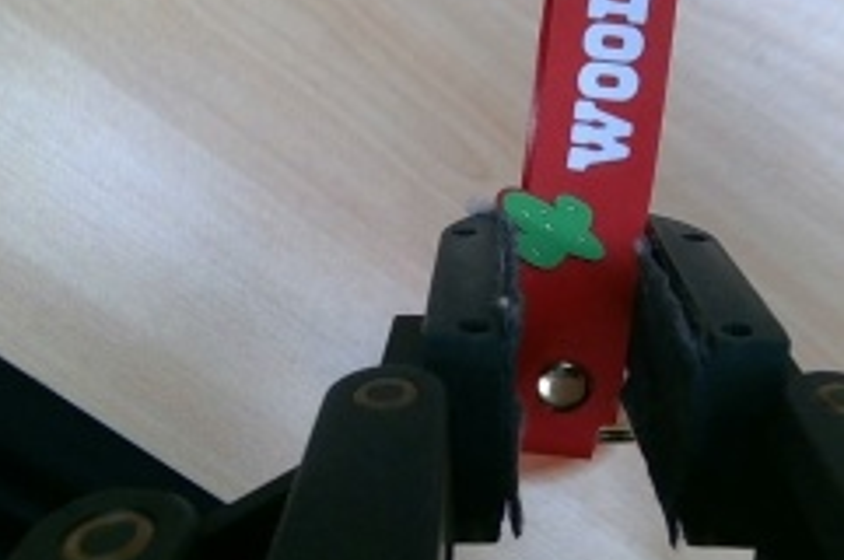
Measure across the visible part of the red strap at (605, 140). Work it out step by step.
Real span ≈ 1.5 cm
Edge pixels: (532, 128), (657, 150)
Span in the image = √((657 - 532)² + (150 - 128)²) = 127 px
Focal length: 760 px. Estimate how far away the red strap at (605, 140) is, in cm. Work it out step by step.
Distance = focal length · real span / span in the image = 760 · 1.5 / 127 = 9.0 cm
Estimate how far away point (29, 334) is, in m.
0.239
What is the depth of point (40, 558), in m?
0.055
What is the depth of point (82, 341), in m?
0.240
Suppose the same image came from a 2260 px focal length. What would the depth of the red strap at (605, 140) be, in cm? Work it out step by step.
Distance = focal length · real span / span in the image = 2260 · 1.5 / 127 = 26.7 cm
